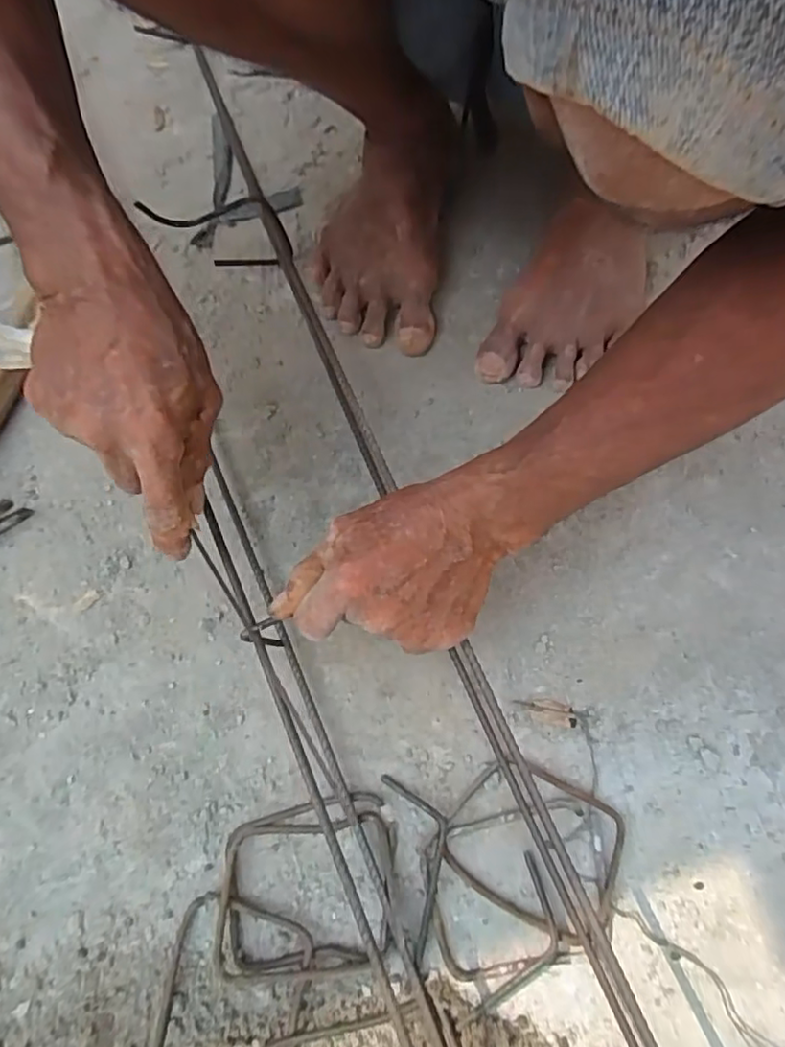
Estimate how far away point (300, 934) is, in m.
0.331
